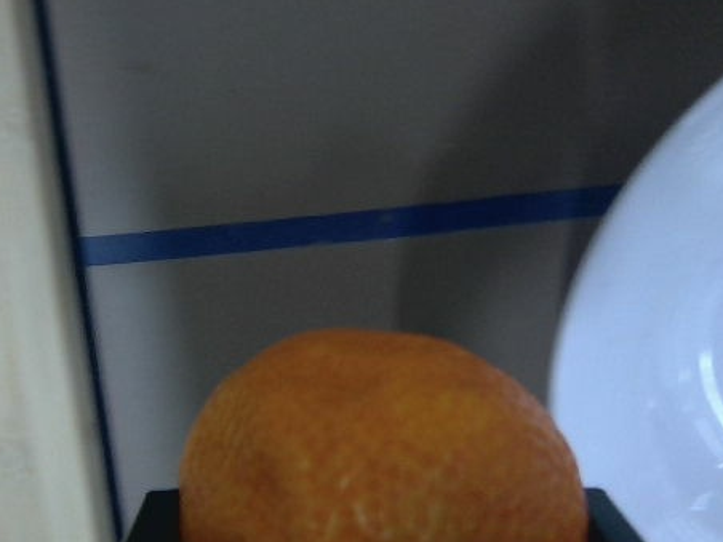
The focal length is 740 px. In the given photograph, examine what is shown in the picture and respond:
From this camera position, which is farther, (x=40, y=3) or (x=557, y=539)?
(x=40, y=3)

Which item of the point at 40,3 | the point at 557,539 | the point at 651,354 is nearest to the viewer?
the point at 557,539

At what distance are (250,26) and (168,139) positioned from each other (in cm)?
4.2

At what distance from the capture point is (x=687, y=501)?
252mm

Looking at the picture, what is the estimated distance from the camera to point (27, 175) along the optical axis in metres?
0.221

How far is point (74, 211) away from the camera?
226 millimetres

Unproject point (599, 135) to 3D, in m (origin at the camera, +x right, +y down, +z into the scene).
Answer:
(0.071, -0.041, 0.226)

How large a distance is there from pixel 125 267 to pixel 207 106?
0.189 feet

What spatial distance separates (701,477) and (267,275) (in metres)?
0.156

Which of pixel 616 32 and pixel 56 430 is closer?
pixel 616 32

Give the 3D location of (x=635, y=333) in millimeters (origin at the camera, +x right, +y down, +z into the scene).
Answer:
(83, 19, 231)

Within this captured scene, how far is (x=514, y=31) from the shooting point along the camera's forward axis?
0.217 m

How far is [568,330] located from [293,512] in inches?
5.36

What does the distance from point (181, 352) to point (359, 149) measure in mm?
87

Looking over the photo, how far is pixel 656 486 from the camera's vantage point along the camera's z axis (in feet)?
0.816

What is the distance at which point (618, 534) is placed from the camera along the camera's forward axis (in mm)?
134

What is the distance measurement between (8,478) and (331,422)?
0.178 meters

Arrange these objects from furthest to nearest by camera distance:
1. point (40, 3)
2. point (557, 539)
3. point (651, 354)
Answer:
1. point (651, 354)
2. point (40, 3)
3. point (557, 539)

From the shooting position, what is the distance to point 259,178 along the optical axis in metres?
0.225

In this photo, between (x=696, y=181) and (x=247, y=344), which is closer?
(x=696, y=181)

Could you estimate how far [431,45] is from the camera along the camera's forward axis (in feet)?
0.711

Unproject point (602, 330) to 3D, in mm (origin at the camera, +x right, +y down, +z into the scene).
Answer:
(72, 18, 228)

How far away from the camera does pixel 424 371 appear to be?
13.1 cm
